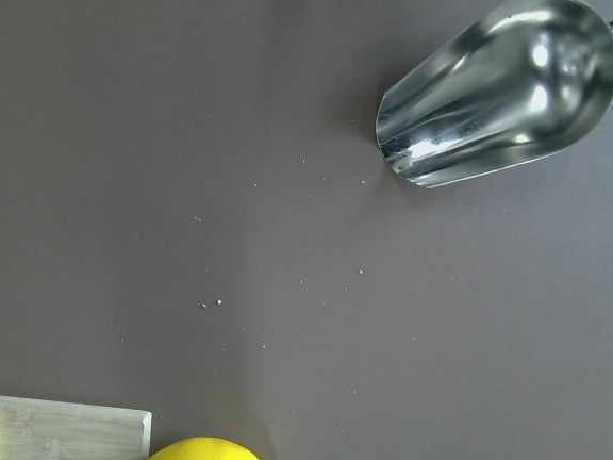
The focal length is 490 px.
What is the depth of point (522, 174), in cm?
34.9
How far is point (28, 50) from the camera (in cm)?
33.5
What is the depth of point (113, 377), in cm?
35.5
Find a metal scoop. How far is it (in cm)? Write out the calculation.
Position in the image: (524, 84)
Edge pixels: (475, 24), (563, 147)
Apparent size = sqrt((563 - 475)^2 + (147 - 24)^2) = 151 px
Real size ≈ 9.6 cm
Depth = focal length * real size / apparent size = 490 * 9.6 / 151 = 31.2 cm
